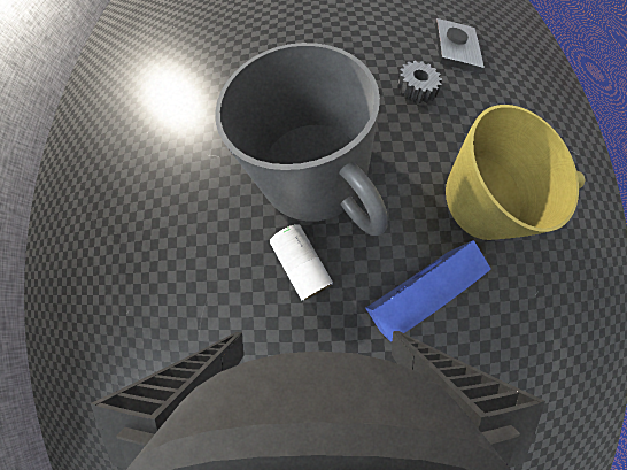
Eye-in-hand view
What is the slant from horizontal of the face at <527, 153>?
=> 83 deg.
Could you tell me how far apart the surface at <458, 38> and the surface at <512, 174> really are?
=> 16.1 cm.
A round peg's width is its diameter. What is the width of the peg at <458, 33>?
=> 2.4 cm.
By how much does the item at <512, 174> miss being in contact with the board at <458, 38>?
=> 10.9 cm.
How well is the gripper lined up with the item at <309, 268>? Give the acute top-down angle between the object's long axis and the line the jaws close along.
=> 61 deg.
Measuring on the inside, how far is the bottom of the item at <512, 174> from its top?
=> 6.8 cm.
